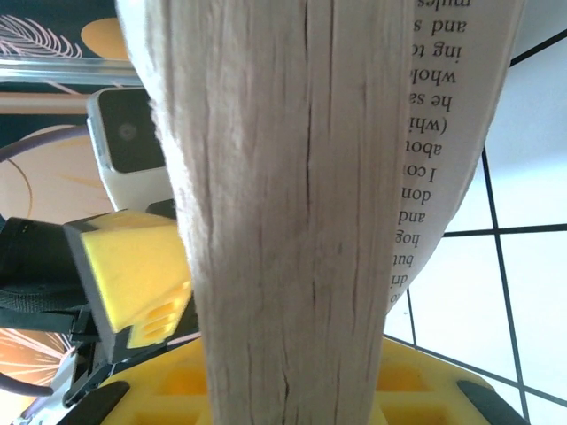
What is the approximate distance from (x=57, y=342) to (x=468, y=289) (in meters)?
0.75

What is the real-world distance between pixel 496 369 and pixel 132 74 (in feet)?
2.75

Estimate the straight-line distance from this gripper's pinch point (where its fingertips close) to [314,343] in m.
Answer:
0.04

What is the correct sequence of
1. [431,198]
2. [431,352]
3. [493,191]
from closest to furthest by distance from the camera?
[431,198] → [493,191] → [431,352]

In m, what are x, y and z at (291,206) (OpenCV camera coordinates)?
(0.001, -0.001, 0.052)

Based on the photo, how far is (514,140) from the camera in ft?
0.69

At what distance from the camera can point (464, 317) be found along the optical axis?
0.26 meters

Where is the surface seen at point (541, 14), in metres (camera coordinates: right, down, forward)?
(0.141, -0.110, 0.189)

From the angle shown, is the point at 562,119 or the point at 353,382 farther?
the point at 562,119

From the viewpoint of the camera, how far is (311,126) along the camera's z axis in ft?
0.17

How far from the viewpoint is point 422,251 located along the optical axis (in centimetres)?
8.7

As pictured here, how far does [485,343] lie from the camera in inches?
9.59

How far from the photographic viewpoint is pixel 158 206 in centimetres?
18.7

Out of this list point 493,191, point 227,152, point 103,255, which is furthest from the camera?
point 493,191

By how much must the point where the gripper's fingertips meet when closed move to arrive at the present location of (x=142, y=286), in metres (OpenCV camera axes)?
(-0.045, -0.013, 0.014)

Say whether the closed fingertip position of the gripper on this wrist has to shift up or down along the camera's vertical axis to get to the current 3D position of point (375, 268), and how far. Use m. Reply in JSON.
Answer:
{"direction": "up", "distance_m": 0.026}

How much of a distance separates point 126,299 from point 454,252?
23.7cm

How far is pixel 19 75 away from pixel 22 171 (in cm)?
19.8

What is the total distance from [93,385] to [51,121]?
0.68m

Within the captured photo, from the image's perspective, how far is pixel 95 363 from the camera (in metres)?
0.27

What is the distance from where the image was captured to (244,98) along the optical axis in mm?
48

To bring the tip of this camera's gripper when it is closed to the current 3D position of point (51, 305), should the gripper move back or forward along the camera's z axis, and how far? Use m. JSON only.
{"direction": "forward", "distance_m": 0.116}

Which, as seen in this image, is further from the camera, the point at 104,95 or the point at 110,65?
the point at 110,65

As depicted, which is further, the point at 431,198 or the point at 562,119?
the point at 562,119

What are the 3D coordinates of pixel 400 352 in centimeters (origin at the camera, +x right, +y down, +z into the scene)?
(2.4, 2.8, 7.2)

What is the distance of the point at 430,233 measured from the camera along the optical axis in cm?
8.5

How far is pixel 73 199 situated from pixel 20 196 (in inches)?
3.70
